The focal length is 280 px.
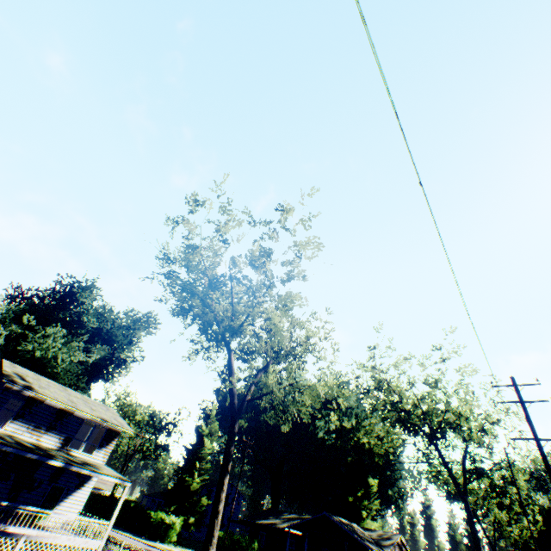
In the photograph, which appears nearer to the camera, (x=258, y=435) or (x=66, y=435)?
(x=66, y=435)

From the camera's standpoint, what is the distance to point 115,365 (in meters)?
39.9

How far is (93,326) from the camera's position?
45.8m

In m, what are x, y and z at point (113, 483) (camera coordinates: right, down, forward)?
(-42.52, 54.48, 72.19)

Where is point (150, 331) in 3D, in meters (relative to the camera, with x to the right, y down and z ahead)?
(-21.29, 9.44, 46.81)

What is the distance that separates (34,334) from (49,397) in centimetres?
2205

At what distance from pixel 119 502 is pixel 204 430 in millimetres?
30656

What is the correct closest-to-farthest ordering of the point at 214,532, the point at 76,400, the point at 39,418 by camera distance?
1. the point at 214,532
2. the point at 39,418
3. the point at 76,400

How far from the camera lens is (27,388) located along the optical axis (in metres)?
20.5

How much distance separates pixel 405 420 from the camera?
127 ft

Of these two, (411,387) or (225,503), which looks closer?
(411,387)

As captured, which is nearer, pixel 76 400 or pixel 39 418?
pixel 39 418

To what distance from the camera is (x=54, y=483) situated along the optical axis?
21.2m

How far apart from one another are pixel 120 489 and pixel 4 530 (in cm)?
7525

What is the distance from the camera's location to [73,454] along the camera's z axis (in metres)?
22.7

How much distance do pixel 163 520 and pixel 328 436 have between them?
29432mm

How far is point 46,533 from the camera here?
54.9ft

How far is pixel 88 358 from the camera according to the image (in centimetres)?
3678

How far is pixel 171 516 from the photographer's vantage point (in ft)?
122

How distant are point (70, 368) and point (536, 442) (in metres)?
46.6

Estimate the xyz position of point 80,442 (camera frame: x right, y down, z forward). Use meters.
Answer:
(-19.28, 16.47, 27.23)

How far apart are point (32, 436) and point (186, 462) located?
31510 millimetres

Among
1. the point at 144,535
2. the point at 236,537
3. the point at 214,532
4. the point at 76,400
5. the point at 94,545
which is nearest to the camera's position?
the point at 214,532
